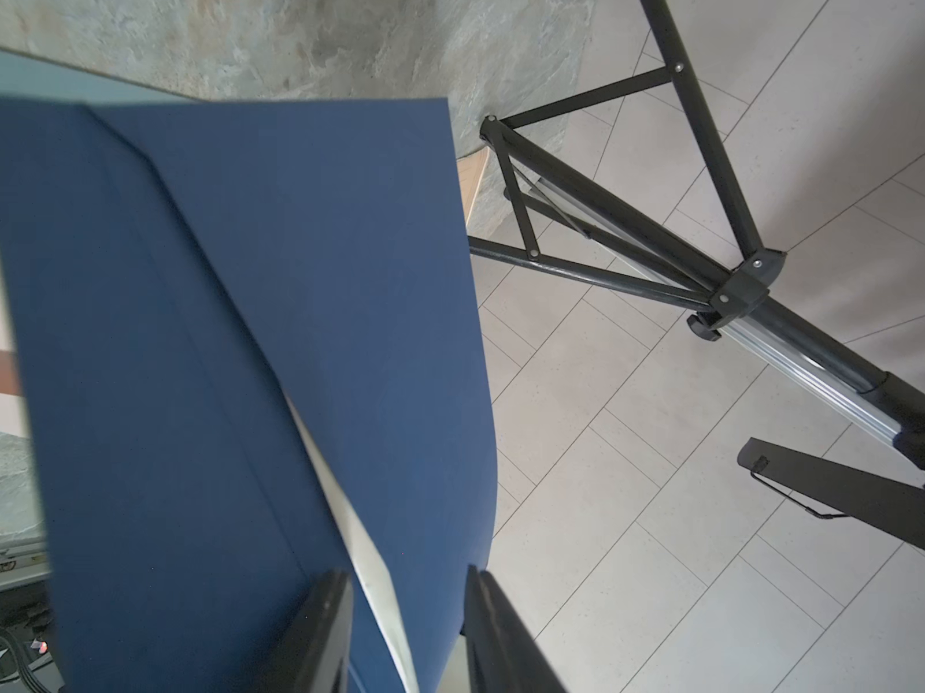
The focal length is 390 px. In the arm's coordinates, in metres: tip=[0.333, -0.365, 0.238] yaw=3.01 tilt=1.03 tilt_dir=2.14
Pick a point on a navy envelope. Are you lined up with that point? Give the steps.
Navy envelope: pixel (322, 297)
Where the gripper would land if lowered straight down: (1, 128)
Error right in the picture ~ 0.030 m
Error up in the picture ~ 0.023 m, ignoring height (the point only appears below the landing spot because of the viewpoint)
Picture right, in the arm's axes = (cos(yaw), sin(yaw)) = (cos(3.01), sin(3.01)) = (-0.991, 0.131)
Picture up, in the arm's axes = (-sin(yaw), cos(yaw)) = (-0.131, -0.991)
Move = error right * picture right + error up * picture up = 0.030 * (-0.991, 0.131) + 0.023 * (-0.131, -0.991) = (-0.033, -0.019) m
Target = tip + move = (0.333, -0.365) + (-0.033, -0.019) = (0.300, -0.384) m
Length of the move = sqrt((-0.033)**2 + (-0.019)**2) = 0.038 m
Lined up (within 0.02 m)? 0.038 >= 0.02, so no
